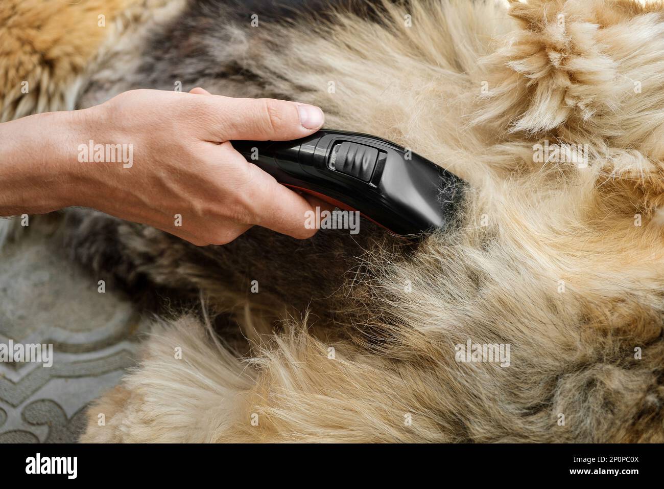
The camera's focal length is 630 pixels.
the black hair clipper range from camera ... 34.8 cm
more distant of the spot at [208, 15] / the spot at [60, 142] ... The spot at [208, 15]
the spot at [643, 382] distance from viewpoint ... 29.4 cm
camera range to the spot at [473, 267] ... 33.6 cm
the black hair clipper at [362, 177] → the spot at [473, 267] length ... 7.7 cm
